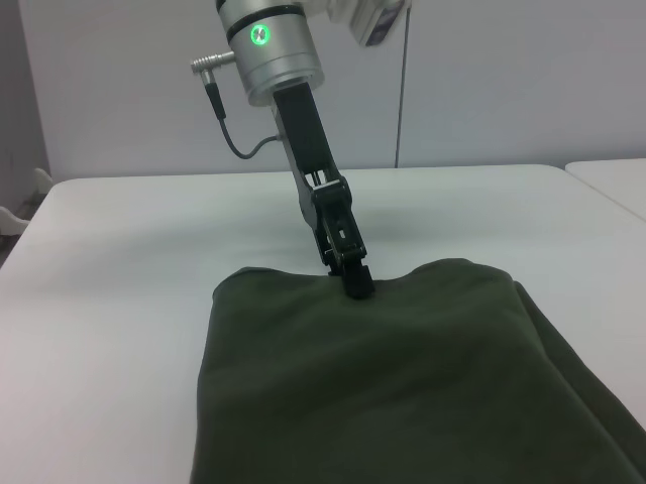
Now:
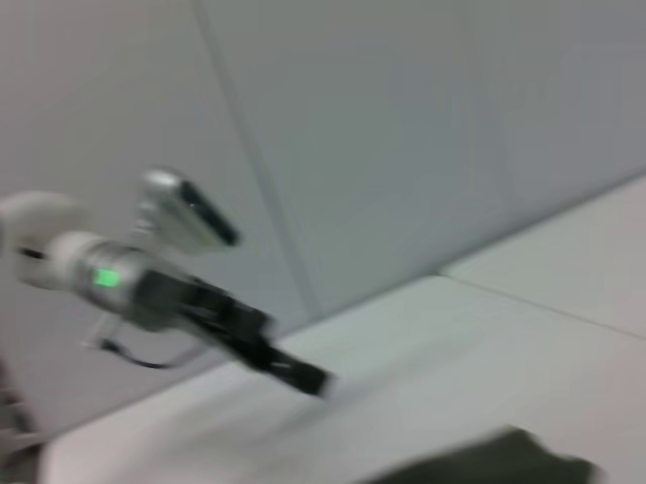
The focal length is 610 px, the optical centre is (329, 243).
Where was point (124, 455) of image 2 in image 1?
[127, 220]
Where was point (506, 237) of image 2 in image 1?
[631, 148]
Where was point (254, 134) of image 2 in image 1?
out of view
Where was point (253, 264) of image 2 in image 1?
[334, 68]
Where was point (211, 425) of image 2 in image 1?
[230, 225]
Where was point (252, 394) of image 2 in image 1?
[285, 211]
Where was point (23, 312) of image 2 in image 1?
[62, 22]
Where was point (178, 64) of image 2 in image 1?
out of view
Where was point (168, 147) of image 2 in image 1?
out of view
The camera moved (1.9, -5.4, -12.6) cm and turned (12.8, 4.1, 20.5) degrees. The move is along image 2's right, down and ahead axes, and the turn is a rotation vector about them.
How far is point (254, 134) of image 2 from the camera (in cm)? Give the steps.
Same point in image 1: out of view, so can't triangulate
Depth by eye ≈ 83.9 cm
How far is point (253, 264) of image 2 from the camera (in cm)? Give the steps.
Same point in image 1: (334, 68)
Lens distortion: small
With the camera's turn undone = (334, 68) rotated by (-12.8, -4.1, -20.5) degrees = (256, 222)
Shift in y = 222 − 264 = -42 px
Pixels from centre = 222 − 243 = -21 px
Depth = (focal length × move down − pixels from centre × move ahead) ÷ shift = (610 × (-5.4) − (-21) × (-12.6)) ÷ (-42) = (-3294 − 264.6) ÷ (-42) = -3558.6 ÷ (-42) = 84.7 cm
